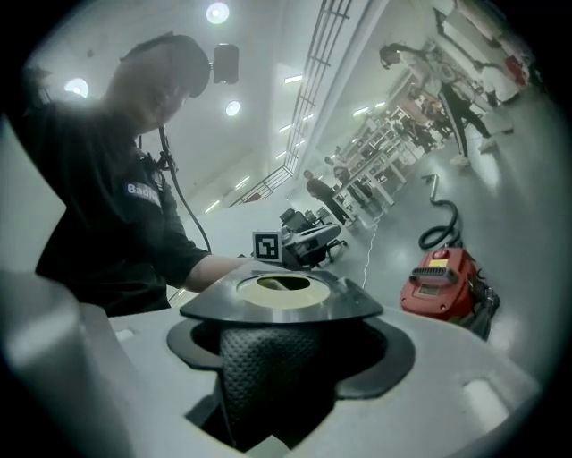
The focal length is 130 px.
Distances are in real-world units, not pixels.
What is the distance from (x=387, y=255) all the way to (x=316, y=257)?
4.006ft

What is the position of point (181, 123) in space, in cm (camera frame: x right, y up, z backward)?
(-341.8, 343.9, -302.4)

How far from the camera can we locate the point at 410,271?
0.770 metres

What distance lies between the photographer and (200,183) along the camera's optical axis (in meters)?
5.896

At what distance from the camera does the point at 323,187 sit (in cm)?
297.2

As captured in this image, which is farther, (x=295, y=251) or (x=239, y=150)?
(x=239, y=150)

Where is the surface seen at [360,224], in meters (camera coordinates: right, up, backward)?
(1.398, 0.096, -2.397)

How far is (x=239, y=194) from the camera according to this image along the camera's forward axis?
326.89 inches

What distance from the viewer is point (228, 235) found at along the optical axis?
13.280 ft

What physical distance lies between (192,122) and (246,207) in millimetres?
3559

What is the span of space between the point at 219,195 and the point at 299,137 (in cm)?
577.1

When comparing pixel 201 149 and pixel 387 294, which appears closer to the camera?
pixel 387 294

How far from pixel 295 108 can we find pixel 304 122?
0.585 meters

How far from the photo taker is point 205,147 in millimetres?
4474

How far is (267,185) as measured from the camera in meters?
6.561

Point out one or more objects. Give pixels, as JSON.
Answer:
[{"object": "collar", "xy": [281, 303]}]

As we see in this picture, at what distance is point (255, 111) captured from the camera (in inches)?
173.68

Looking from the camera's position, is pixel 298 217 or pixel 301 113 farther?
pixel 301 113
